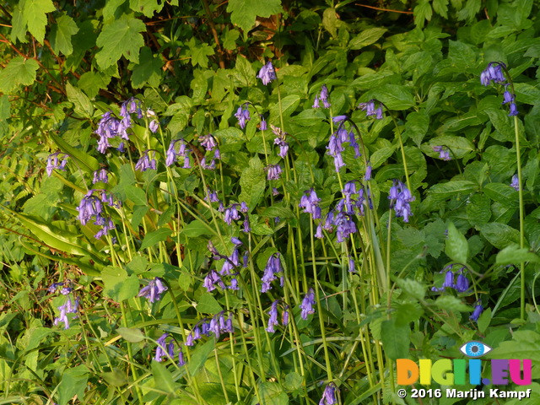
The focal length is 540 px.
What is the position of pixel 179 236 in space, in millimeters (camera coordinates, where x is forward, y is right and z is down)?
(2775, -464, 175)

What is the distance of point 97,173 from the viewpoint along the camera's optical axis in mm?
2771

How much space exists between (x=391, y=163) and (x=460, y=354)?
1540 millimetres

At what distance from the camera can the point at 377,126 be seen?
282cm

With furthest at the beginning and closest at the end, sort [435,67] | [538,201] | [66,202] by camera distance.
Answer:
[66,202]
[435,67]
[538,201]

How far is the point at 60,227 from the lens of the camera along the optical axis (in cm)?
358

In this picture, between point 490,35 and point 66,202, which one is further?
point 66,202

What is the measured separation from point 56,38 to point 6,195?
1.44 meters

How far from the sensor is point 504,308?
2.51 metres

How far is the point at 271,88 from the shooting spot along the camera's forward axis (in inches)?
143

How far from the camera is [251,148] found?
2918 millimetres

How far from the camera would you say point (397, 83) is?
2986 mm

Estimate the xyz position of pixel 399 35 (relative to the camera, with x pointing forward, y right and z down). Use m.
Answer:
(3.53, 0.84, -1.08)

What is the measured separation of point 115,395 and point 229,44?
7.44 ft

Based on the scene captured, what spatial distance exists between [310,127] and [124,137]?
1.00 m

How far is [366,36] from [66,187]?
2.19 meters

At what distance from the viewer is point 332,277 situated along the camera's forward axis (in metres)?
2.72

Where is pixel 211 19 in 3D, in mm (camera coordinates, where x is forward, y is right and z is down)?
(3609, -390, -1214)

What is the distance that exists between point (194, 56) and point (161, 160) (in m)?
0.75

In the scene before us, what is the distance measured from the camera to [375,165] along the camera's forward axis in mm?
2422

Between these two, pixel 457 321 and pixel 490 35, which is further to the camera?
pixel 490 35

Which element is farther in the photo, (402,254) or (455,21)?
(455,21)

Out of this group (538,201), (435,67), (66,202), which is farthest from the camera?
(66,202)
